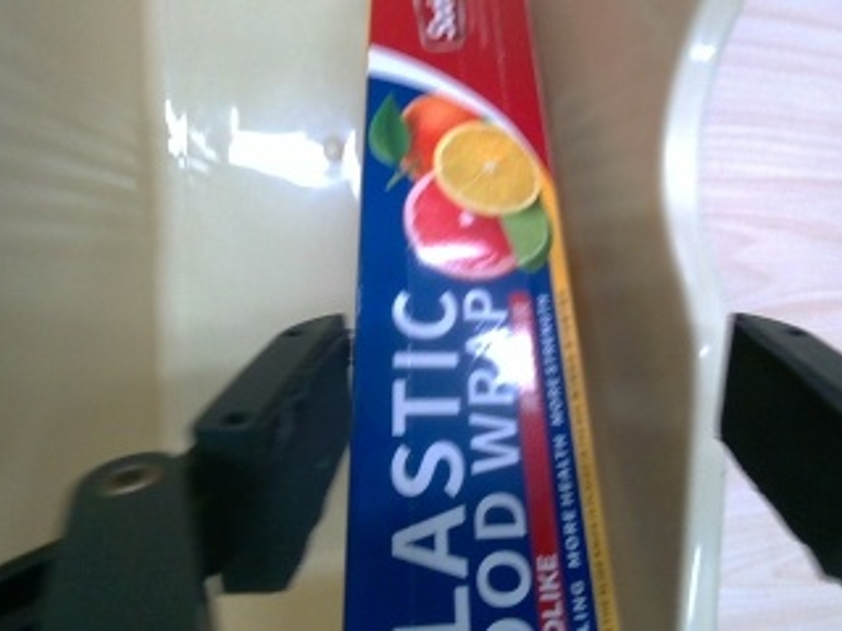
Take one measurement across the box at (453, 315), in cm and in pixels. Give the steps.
Real span ≈ 5.0 cm
Endpoints: (356, 315), (574, 315)
Span in the image = 574 − 356 = 218 px
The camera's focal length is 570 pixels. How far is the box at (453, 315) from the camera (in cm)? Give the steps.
Distance = focal length × real span ÷ span in the image = 570 × 5.0 ÷ 218 = 13.1 cm
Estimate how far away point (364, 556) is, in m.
0.106
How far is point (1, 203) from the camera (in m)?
0.134
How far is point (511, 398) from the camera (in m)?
0.123
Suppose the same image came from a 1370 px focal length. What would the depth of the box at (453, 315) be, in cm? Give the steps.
Distance = focal length × real span ÷ span in the image = 1370 × 5.0 ÷ 218 = 31.4 cm
